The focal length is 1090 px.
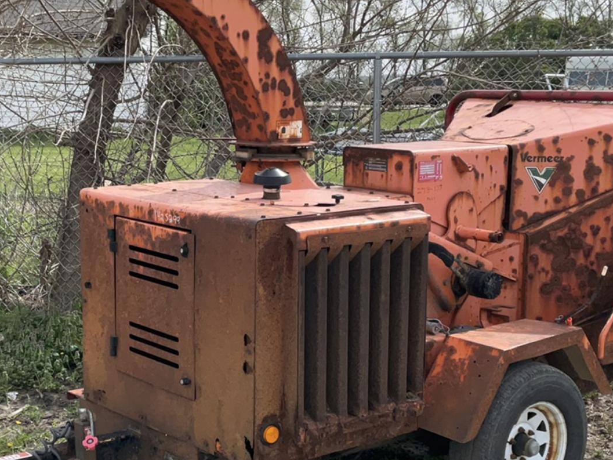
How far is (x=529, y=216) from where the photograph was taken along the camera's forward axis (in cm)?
533

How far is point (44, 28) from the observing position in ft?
26.3

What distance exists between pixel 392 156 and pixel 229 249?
50.4 inches

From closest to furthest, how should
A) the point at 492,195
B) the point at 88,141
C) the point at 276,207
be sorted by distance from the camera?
the point at 276,207, the point at 492,195, the point at 88,141

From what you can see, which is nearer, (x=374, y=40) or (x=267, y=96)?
(x=267, y=96)

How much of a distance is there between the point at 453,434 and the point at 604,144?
5.69 ft

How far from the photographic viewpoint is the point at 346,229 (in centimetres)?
416

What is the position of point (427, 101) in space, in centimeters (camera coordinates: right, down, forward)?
(87, -92, 804)

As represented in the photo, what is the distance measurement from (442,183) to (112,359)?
1695 mm

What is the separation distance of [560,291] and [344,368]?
163 centimetres

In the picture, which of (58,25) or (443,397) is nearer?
(443,397)

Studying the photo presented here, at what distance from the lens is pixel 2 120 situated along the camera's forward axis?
301 inches

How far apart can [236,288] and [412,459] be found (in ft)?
7.00

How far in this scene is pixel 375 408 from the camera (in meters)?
4.46

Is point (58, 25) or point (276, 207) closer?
point (276, 207)

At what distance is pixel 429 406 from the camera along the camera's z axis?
4667 mm

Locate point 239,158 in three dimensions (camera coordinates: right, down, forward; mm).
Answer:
(-300, -321, 4912)

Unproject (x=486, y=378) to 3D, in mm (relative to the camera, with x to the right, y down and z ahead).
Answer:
(750, 620, 4580)

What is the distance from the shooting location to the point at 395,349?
451 centimetres

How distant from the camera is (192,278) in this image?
13.9 ft

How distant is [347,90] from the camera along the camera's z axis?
799 cm

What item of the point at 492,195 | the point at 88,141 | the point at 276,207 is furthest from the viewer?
the point at 88,141

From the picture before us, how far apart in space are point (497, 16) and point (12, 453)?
15.3 ft
